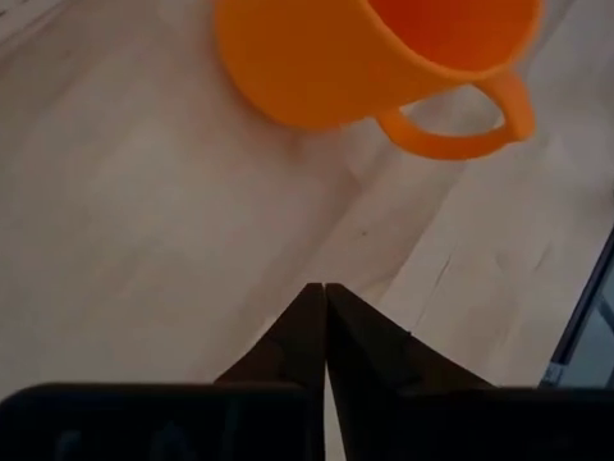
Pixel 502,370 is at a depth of 268 millimetres.
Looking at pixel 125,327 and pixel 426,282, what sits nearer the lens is pixel 125,327.
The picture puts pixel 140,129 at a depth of 156 millimetres.
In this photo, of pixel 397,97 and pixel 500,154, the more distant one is pixel 500,154.
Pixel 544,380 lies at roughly 292 millimetres from the camera.
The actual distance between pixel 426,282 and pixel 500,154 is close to 98 millimetres.
